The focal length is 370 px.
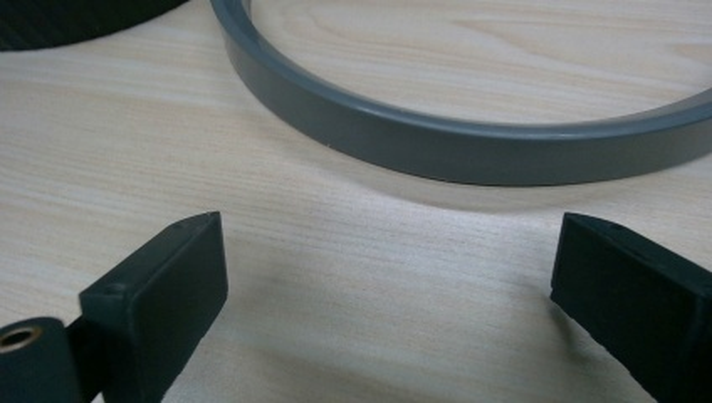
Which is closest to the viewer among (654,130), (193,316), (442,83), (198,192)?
(193,316)

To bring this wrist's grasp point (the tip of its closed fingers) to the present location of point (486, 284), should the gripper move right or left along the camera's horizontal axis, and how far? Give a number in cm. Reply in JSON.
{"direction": "right", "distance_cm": 2.9}

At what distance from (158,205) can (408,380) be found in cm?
9.7

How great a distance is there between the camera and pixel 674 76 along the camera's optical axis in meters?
0.141

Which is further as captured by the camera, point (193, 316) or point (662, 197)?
point (662, 197)

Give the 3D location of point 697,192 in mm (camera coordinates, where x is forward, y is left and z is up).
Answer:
(115, -108, 3)

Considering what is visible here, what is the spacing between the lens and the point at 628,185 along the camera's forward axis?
0.117m

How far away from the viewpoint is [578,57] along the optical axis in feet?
0.488

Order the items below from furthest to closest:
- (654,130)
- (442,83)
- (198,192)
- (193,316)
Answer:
(442,83), (198,192), (654,130), (193,316)

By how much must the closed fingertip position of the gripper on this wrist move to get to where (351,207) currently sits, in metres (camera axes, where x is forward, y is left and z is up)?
(0.007, 0.010, 0.004)

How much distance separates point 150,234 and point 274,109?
0.203 feet

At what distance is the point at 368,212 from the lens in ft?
0.387

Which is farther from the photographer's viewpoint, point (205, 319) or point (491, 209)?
point (491, 209)

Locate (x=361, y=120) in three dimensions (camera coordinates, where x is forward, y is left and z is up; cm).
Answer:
(11.2, -0.2, 2.5)

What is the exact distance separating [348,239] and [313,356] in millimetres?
35

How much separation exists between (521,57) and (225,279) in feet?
0.467

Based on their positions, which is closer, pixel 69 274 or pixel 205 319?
pixel 205 319

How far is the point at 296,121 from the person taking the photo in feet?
0.434

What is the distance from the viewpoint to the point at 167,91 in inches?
6.02

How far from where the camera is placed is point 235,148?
0.135 meters

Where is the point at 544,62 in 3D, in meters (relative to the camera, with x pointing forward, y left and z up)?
(0.148, -0.078, 0.056)

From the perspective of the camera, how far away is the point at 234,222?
0.119 m

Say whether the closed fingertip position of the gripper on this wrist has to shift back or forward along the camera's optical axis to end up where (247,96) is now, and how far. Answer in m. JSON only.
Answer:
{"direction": "forward", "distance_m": 0.036}

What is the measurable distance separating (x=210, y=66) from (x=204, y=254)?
0.115 m

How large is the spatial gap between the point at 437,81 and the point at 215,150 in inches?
3.55

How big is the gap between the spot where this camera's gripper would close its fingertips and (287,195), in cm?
3.4

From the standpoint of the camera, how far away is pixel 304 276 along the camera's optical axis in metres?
0.108
